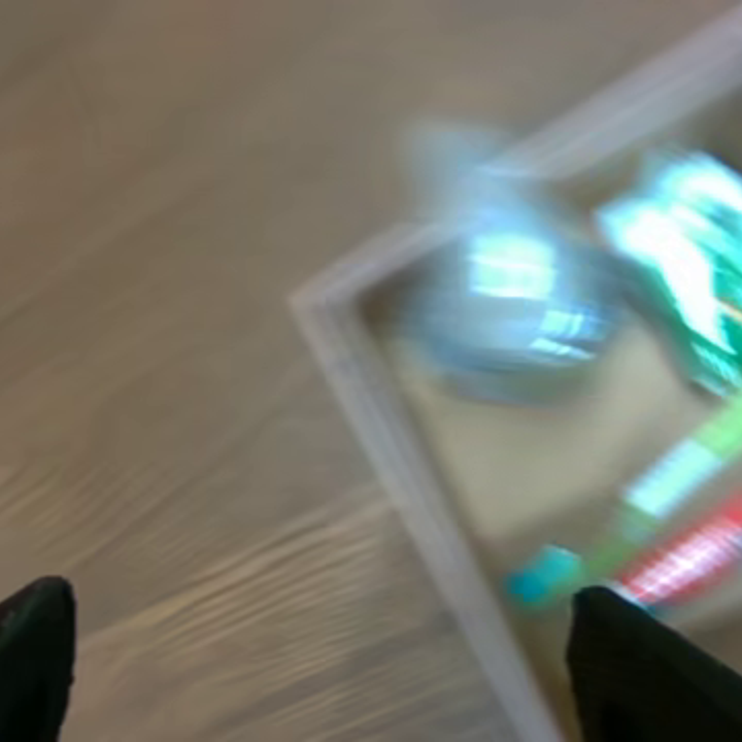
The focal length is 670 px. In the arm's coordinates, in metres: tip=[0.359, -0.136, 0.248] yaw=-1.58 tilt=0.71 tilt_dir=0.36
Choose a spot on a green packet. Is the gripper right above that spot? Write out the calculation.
Green packet: pixel (730, 297)
Spot straight below the gripper: (475, 537)
Offset right in the picture ≈ 0.113 m
Offset up in the picture ≈ 0.102 m
Picture right, in the arm's axes = (cos(yaw), sin(yaw)) = (cos(-1.58), sin(-1.58)) = (-0.009, -1.000)
Picture up, in the arm's axes = (-sin(yaw), cos(yaw)) = (1.000, -0.009)
Move = offset right * picture right + offset up * picture up = 0.113 * (-0.009, -1.000) + 0.102 * (1.000, -0.009) = (0.101, -0.114) m
Goal = tip + move = (0.359, -0.136) + (0.101, -0.114) = (0.460, -0.250) m
Length of the move = sqrt(0.101^2 + (-0.114)^2) = 0.152 m
Lined up (within 0.02 m)? 0.152 >= 0.02, so no
